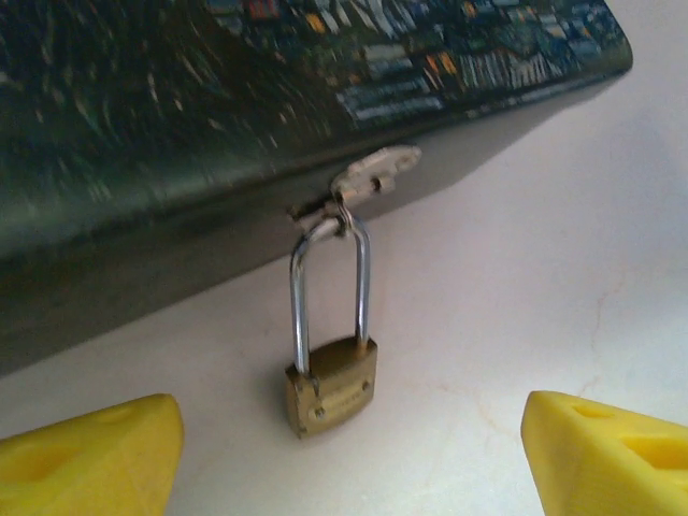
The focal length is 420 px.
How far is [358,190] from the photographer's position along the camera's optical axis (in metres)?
0.088

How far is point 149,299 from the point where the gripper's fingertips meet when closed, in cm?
5.7

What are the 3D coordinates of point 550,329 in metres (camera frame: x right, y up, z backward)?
(0.101, -0.036, -0.207)

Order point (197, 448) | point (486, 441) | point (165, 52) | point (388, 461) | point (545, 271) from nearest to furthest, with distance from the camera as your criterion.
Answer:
point (165, 52) → point (197, 448) → point (388, 461) → point (486, 441) → point (545, 271)

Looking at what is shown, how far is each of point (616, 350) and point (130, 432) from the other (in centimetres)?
23.8

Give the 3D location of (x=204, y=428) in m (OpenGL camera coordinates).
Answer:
(-0.042, -0.052, -0.127)

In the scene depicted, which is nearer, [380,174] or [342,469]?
[380,174]

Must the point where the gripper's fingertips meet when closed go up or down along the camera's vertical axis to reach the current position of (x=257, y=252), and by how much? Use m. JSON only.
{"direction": "up", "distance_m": 0.036}

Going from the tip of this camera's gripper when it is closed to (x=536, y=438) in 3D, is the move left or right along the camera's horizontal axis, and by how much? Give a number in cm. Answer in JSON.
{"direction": "right", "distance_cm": 3.9}

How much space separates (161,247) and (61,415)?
0.256 ft

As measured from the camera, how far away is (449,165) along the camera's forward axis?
13.8 centimetres

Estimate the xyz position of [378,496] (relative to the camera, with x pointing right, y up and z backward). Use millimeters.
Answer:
(12, -82, -144)

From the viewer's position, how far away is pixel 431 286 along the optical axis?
18.2cm

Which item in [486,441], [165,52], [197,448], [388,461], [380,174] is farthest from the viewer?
[486,441]

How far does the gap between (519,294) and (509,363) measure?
0.036m

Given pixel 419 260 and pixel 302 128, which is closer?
pixel 302 128

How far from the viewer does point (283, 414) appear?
13.8cm

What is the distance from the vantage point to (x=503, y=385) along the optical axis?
0.183 meters

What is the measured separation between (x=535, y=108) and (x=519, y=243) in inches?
4.62

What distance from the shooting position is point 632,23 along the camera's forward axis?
376 millimetres

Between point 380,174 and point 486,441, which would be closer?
point 380,174

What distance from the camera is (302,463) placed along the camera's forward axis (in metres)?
0.136

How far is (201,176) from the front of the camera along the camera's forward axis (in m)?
0.060

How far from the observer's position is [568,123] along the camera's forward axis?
0.274m

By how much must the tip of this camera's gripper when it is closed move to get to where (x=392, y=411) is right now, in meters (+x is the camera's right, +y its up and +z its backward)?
(0.016, -0.023, -0.062)

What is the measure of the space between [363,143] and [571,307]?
0.618 feet
